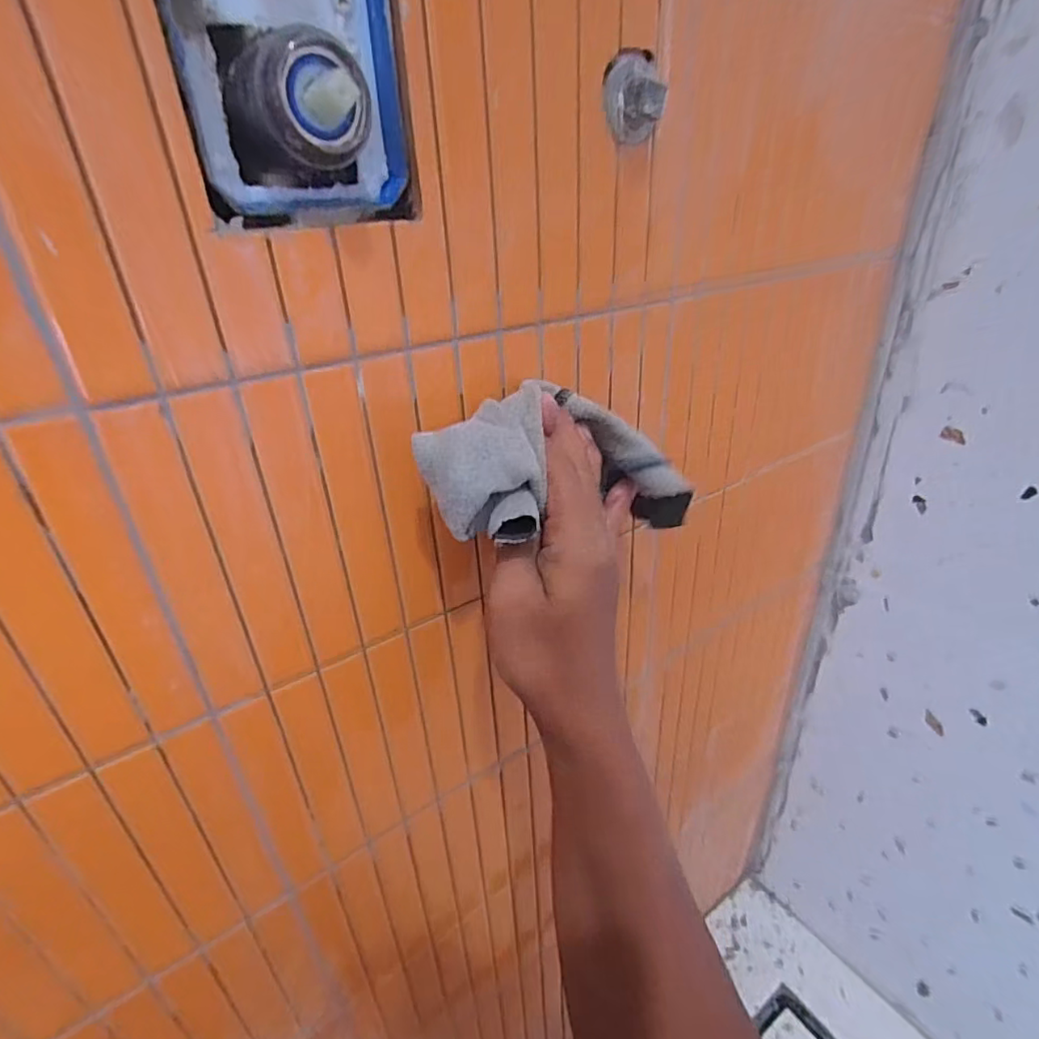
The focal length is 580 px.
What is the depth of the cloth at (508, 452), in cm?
28.7
